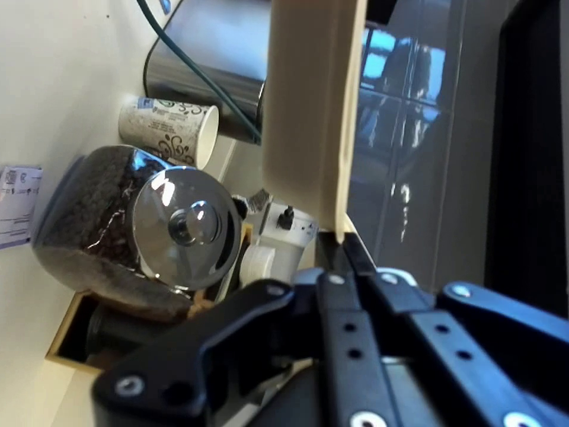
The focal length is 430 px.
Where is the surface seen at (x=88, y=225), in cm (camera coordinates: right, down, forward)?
(-18.8, 1.1, 40.4)

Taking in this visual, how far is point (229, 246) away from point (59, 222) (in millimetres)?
174

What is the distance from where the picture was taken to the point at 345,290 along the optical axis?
0.12m

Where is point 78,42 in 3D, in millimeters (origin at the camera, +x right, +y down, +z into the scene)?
(-197, -163, 405)

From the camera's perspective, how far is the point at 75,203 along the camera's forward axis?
416mm

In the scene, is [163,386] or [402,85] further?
[402,85]

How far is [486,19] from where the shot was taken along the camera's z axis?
2707 millimetres

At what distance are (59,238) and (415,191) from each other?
2.05 m

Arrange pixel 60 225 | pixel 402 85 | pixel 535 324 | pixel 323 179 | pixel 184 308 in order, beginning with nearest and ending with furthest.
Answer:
pixel 535 324 < pixel 323 179 < pixel 60 225 < pixel 184 308 < pixel 402 85

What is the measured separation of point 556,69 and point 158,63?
2.43 metres

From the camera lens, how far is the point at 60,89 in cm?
39.6

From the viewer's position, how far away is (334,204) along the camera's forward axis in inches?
6.37

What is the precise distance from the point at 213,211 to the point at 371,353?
36.6 centimetres

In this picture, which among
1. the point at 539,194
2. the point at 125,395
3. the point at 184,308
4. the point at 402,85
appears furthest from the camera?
the point at 402,85

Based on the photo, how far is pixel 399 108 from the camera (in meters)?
2.37

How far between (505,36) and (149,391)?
10.147 ft

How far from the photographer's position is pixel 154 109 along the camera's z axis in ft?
1.68

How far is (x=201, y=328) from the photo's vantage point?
0.10 m

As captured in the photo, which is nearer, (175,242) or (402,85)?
(175,242)

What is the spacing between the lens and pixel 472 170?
2372 millimetres

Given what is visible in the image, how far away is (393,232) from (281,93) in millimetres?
2063

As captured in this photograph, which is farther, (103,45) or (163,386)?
(103,45)

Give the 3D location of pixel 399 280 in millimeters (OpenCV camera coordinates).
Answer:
(34, 20, 131)
